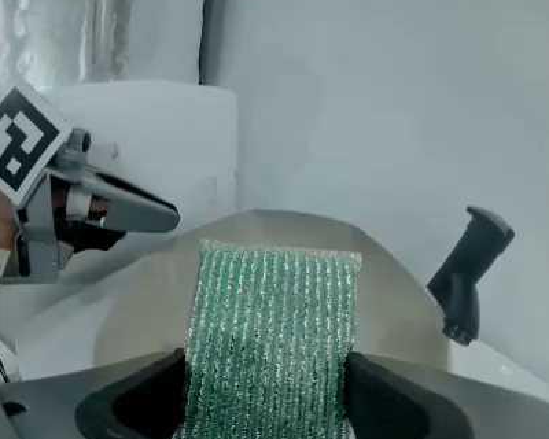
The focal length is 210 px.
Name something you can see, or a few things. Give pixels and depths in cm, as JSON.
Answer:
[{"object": "green woven scrubber", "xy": [268, 339], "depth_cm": 7.8}]

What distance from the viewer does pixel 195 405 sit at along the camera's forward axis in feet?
0.197

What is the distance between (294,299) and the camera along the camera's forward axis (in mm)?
88

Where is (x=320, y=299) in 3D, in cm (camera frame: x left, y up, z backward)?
(-2.1, -3.6, -8.8)

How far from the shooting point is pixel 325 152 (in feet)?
1.067

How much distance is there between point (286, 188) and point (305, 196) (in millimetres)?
41

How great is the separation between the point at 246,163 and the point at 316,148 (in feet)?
0.503

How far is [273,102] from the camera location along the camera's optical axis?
1.154 feet

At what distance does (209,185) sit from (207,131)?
0.328 feet

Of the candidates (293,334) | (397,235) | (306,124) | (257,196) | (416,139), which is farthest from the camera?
(257,196)

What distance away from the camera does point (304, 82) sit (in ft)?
1.027

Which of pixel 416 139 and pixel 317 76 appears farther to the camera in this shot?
pixel 317 76

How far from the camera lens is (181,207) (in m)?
0.352

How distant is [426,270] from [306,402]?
0.302 meters

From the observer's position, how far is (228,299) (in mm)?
87

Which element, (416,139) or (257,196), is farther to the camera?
(257,196)

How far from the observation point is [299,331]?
0.262 ft

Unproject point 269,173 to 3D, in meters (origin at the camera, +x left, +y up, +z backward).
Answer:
(0.009, 0.088, -0.396)
